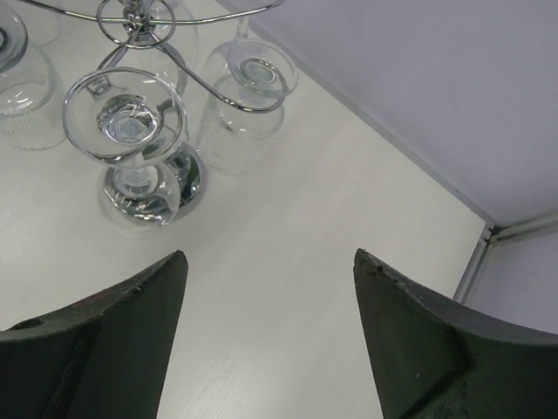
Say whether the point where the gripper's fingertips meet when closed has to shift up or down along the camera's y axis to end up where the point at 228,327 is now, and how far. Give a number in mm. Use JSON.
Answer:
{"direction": "down", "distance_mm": 152}

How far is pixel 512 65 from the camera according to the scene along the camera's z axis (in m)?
0.489

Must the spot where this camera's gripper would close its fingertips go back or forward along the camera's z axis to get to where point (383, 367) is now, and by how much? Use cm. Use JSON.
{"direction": "back", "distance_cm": 4.1}

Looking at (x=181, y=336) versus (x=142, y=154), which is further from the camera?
(x=181, y=336)

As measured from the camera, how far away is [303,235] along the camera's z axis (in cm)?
58.6

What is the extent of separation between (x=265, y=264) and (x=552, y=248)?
19.77 inches

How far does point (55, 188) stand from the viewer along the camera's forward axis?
19.83 inches

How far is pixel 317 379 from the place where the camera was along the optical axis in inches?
20.48

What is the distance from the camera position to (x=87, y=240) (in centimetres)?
49.4

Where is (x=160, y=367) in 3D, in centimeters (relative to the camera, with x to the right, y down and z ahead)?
(-4.0, 5.3, 11.5)

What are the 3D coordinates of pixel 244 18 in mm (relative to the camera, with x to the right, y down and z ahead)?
(-70, -396, 693)

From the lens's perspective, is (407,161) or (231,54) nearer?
(231,54)

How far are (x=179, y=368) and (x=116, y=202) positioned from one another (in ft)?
0.852

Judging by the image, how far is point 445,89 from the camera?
0.576 meters

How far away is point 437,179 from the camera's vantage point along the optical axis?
701 millimetres

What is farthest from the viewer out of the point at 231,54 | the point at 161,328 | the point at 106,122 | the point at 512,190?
the point at 512,190

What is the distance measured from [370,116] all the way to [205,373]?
56.2 centimetres

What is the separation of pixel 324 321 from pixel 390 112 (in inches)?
16.68

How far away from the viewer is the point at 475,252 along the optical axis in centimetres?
67.6

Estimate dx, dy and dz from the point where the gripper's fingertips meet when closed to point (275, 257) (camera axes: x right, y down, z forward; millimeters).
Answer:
(-1, 53, 412)

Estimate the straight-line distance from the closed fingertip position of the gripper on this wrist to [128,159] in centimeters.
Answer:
12.1

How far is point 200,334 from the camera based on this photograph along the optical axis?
496 mm

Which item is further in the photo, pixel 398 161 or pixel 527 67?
pixel 398 161

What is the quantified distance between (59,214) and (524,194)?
794mm

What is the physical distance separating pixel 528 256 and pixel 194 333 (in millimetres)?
608

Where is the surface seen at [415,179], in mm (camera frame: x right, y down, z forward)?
(274, -66, 685)

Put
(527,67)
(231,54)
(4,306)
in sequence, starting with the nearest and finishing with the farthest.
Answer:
(231,54) < (4,306) < (527,67)
